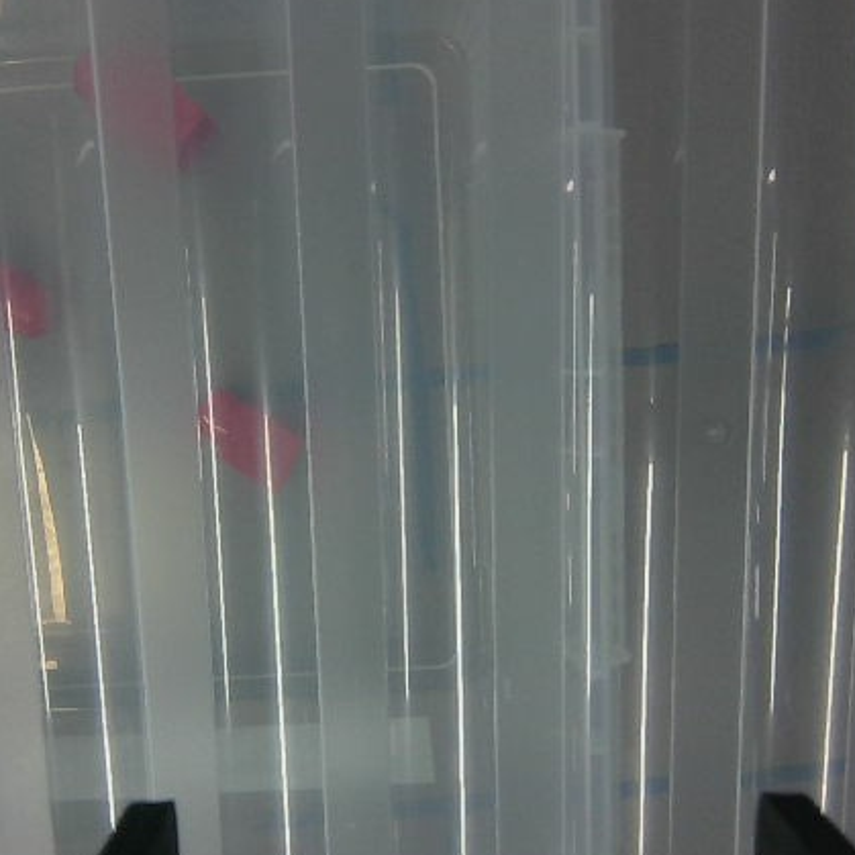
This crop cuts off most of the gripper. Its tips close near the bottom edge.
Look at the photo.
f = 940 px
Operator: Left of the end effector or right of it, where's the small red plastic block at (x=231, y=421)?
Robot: Left
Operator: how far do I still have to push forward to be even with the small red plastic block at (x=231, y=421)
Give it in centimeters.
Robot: About 16.5 cm
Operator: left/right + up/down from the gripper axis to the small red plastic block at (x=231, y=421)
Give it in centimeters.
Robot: Left by 6.7 cm, up by 6.3 cm
